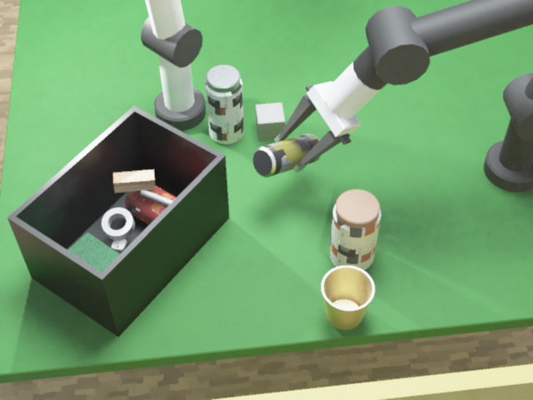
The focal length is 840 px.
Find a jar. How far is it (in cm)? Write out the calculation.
Location: (225, 104)
Edges: (207, 105), (242, 103)
Apparent span = √((242 - 207)² + (105 - 103)²) = 35 px
Actual span ≈ 6.5 cm
Depth = focal length · actual span / apparent span = 840 · 6.5 / 35 = 156.0 cm
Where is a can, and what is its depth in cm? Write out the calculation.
Location: (283, 155)
Edges: (282, 141), (291, 169)
Apparent span = √((291 - 282)² + (169 - 141)²) = 29 px
Actual span ≈ 5.2 cm
Depth = focal length · actual span / apparent span = 840 · 5.2 / 29 = 150.6 cm
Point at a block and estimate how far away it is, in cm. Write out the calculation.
Location: (134, 181)
Edges: (113, 182), (154, 179)
Apparent span = √((154 - 113)² + (182 - 179)²) = 41 px
Actual span ≈ 6.9 cm
Depth = focal length · actual span / apparent span = 840 · 6.9 / 41 = 141.4 cm
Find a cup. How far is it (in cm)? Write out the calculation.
Location: (347, 295)
Edges: (330, 322), (357, 268)
Apparent span = √((357 - 330)² + (322 - 268)²) = 60 px
Actual span ≈ 9.7 cm
Depth = focal length · actual span / apparent span = 840 · 9.7 / 60 = 135.8 cm
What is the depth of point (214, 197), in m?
1.434
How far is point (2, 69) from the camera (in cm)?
285.6
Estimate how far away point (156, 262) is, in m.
1.362
